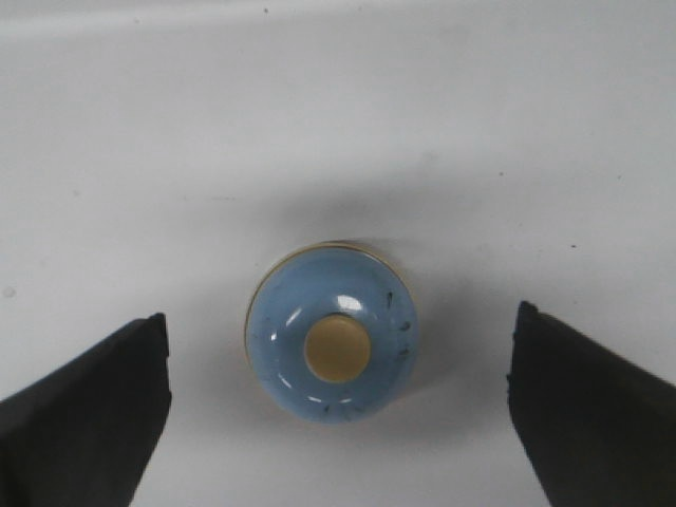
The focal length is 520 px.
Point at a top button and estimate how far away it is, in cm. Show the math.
Pixel: (336, 350)
Endpoints: (338, 314), (338, 382)
Apparent size = 382 - 314 = 68 px
Actual size ~ 2.0 cm
Depth = focal length * actual size / apparent size = 520 * 2.0 / 68 = 15.3 cm
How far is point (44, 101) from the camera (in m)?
0.200
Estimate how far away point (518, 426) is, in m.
0.103
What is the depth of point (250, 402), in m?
0.195
